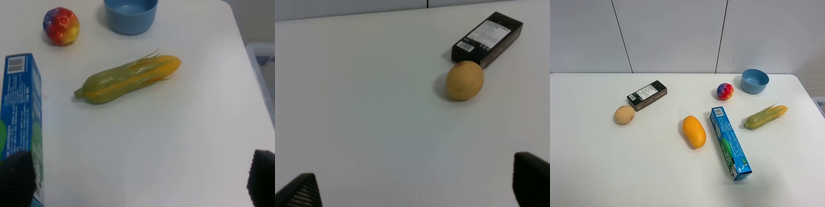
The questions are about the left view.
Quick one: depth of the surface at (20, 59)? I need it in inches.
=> 16.4 in
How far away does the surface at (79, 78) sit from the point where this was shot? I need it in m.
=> 0.480 m
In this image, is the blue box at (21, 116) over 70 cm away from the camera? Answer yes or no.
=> no
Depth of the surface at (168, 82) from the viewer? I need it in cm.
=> 48.7 cm
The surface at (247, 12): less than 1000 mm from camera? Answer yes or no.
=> yes
